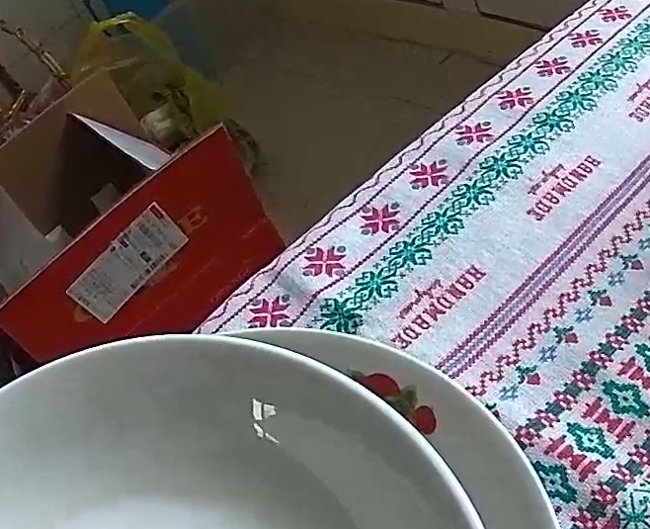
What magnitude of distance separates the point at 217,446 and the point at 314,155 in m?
1.14

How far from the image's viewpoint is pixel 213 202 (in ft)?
2.55

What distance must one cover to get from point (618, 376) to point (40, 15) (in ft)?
5.28

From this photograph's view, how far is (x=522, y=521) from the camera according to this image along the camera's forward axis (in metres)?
0.14

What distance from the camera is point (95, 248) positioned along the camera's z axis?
0.71 metres

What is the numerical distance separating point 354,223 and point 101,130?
0.71 metres

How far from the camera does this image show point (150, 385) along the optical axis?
16.9 centimetres

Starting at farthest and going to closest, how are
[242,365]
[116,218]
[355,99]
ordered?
[355,99] > [116,218] > [242,365]

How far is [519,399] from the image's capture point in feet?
0.68

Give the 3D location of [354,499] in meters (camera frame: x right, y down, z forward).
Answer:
(0.006, 0.047, 0.144)

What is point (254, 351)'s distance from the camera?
0.524ft

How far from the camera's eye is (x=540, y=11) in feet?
3.67

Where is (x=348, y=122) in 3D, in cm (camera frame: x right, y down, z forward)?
(4.3, -25.8, 131.1)

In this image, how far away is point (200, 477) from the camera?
0.534 feet

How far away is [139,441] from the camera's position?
6.64 inches

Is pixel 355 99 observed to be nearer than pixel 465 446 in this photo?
No

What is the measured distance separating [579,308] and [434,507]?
117 mm

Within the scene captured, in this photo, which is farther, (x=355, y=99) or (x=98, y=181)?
(x=355, y=99)

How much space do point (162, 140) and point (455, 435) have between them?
41.19 inches

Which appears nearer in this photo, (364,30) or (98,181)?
(98,181)

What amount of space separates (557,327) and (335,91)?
47.94 inches

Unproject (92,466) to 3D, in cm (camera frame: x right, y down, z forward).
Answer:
(-5.7, 4.8, 16.8)

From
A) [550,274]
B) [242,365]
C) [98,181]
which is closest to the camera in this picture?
[242,365]
